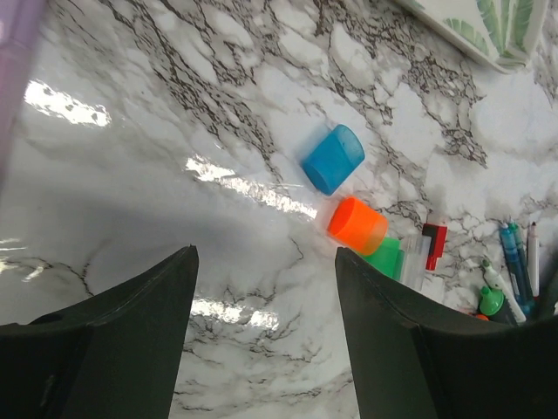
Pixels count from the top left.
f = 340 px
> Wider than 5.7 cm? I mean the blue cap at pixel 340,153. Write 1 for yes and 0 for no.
0
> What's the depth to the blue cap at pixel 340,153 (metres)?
about 0.182 m
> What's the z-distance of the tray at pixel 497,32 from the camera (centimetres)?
about 25.6 cm
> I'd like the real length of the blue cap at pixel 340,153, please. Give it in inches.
about 1.3 in
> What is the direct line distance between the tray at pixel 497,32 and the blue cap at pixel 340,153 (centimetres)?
about 18.4 cm
